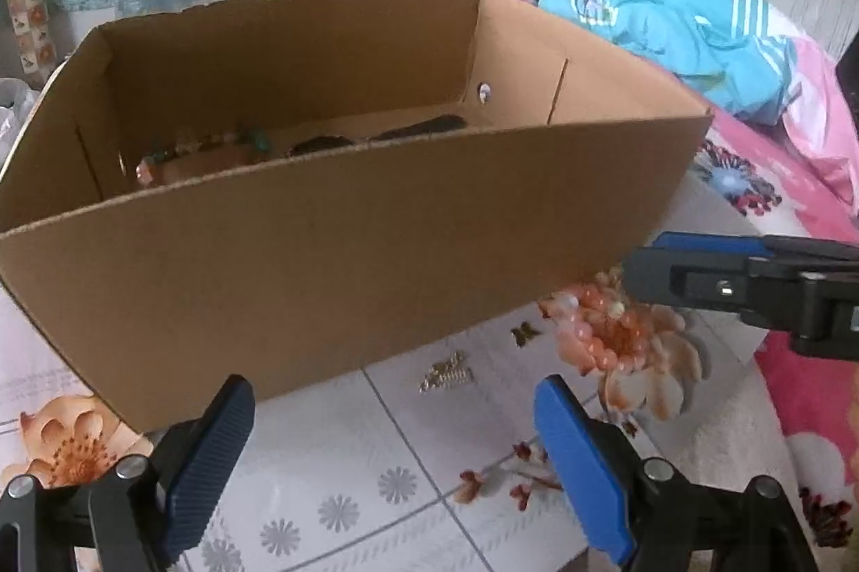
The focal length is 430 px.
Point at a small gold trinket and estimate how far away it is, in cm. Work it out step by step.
Location: (444, 373)
Endpoints: (423, 377), (467, 365)
Apparent size = sqrt((467 - 423)**2 + (377 - 365)**2) = 46 px
Physical size ~ 2.1 cm
Distance from the camera = focal length * physical size / apparent size = 430 * 2.1 / 46 = 19.6 cm
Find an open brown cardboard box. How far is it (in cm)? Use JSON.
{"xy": [320, 252], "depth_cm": 11.3}
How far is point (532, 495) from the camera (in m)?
0.15
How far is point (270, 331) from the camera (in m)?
0.13
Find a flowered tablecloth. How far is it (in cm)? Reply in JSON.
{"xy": [333, 506], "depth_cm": 14.0}
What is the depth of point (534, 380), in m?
0.18
